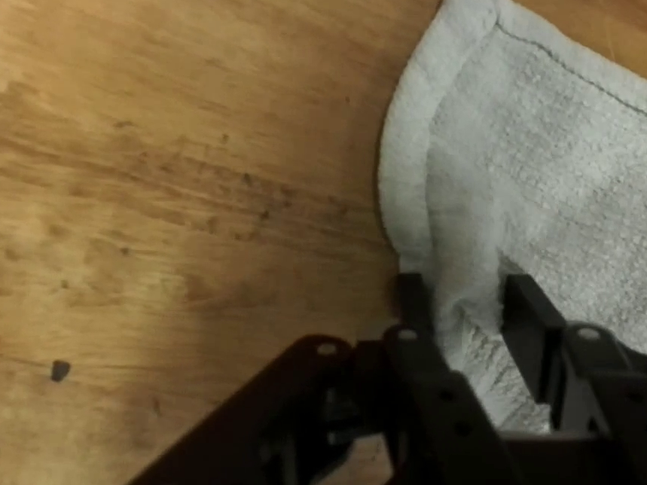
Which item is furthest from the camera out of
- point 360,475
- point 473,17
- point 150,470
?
point 360,475

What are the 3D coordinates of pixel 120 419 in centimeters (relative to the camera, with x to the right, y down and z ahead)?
(-5.9, 5.2, 16.8)

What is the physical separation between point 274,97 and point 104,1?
1.94 inches

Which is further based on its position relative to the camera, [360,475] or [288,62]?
[360,475]

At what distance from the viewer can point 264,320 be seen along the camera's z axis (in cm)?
16.8

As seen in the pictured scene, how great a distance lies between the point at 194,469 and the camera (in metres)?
0.09

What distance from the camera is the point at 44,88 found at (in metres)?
0.15

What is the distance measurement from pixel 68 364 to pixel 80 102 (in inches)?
2.88

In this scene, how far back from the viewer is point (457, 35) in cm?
15.6

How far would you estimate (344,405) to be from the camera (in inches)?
4.61

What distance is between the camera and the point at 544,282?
169mm

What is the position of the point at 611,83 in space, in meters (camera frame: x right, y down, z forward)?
(0.087, -0.048, 0.160)

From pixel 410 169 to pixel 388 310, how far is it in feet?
0.15

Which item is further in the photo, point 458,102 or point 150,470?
point 458,102

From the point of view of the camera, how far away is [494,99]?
0.16m

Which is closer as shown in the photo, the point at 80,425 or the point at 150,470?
the point at 150,470

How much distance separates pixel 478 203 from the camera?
0.16 meters

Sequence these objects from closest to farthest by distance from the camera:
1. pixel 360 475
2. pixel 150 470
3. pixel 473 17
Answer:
pixel 150 470, pixel 473 17, pixel 360 475

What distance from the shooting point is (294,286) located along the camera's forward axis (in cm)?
16.8

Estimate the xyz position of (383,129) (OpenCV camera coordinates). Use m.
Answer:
(0.018, -0.034, 0.163)

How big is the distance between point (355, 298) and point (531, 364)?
0.06 metres

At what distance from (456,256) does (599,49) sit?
0.267 ft

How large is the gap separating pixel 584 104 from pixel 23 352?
17.8cm
